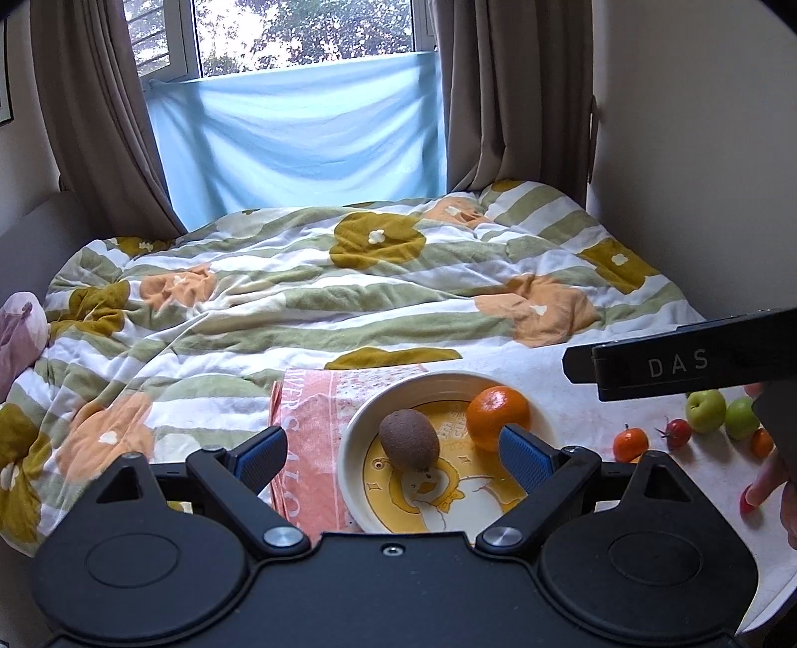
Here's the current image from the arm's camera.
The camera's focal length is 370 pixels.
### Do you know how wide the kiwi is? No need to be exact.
about 5 cm

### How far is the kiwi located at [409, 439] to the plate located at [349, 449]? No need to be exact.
about 5 cm

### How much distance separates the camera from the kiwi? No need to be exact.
about 31 cm

